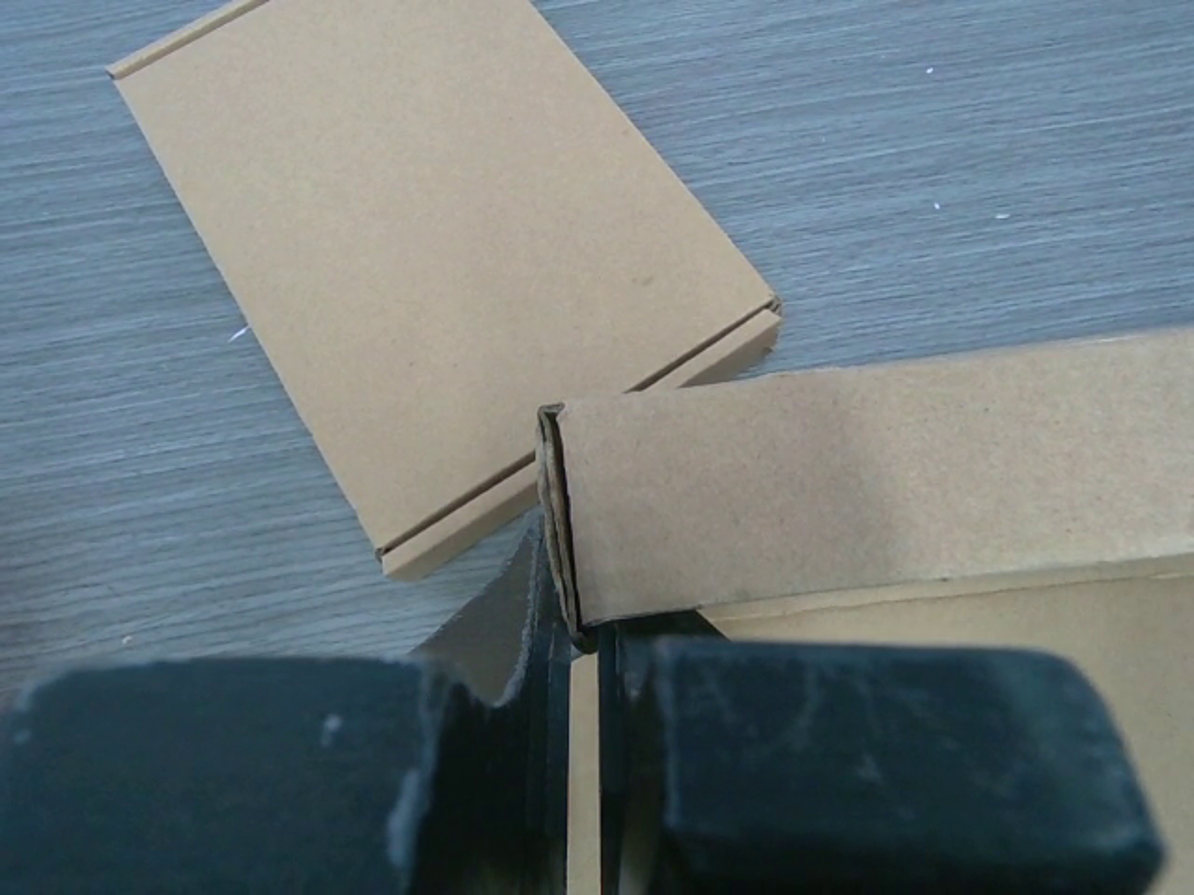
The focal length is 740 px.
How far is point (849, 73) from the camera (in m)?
0.27
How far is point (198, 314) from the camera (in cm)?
25.1
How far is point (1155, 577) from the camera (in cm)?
20.4
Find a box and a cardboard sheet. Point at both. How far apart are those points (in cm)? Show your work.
Box: at (454, 243), depth ≈ 21.7 cm
Cardboard sheet: at (993, 470), depth ≈ 10.1 cm
Gap across the image ≈ 11.7 cm
Depth gap = 21.7 - 10.1 = 11.6 cm
Distance = √(gap across the image² + depth gap²) = √(11.7² + 11.6²) = 16.5 cm
